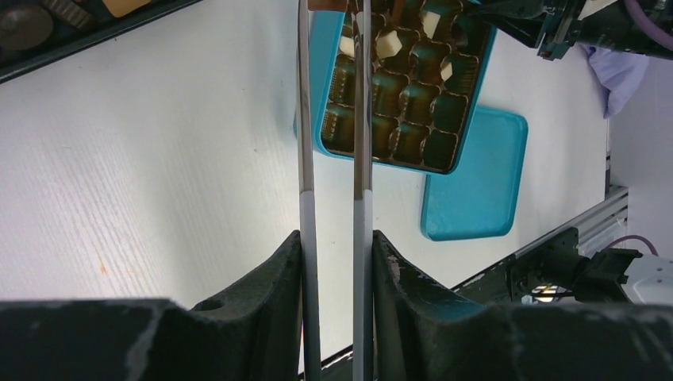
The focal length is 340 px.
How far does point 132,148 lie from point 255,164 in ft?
0.344

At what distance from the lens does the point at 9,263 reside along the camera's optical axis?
0.259 meters

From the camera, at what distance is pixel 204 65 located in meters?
0.301

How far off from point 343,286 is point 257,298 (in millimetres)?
349

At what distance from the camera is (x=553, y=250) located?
600mm

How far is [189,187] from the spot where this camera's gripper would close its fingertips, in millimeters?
214

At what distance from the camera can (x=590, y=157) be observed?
0.640m

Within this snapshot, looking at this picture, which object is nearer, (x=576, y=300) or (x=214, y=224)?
(x=214, y=224)

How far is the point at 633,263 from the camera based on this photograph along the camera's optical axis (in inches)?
19.21

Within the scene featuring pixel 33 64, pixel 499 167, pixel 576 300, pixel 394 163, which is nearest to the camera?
pixel 33 64

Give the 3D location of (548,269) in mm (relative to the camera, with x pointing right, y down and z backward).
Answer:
(355, 134, -586)

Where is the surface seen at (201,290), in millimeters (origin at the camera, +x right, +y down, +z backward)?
(-136, 97, -333)

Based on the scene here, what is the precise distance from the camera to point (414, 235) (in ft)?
1.497

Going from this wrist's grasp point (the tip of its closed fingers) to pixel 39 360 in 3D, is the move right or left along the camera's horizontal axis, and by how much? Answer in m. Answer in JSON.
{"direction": "left", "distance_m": 0.026}

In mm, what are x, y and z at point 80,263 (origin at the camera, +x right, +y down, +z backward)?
(-216, 59, -281)

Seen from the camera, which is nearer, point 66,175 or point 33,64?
point 33,64

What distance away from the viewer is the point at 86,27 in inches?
9.66

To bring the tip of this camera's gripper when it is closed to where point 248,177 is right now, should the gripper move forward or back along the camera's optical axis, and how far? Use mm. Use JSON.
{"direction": "forward", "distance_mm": 188}

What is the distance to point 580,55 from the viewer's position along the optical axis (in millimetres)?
570

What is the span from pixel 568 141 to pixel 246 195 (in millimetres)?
560

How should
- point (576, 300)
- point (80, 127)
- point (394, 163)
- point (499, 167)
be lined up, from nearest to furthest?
point (80, 127) < point (394, 163) < point (499, 167) < point (576, 300)

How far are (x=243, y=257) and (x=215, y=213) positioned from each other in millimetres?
54

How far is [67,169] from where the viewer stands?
0.875 feet

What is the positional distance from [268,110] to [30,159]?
0.189 metres

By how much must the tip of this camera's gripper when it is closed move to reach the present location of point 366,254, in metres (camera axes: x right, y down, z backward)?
(0.011, 0.004, 0.025)

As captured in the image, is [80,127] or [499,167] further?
[499,167]

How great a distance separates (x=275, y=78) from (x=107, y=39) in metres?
0.137
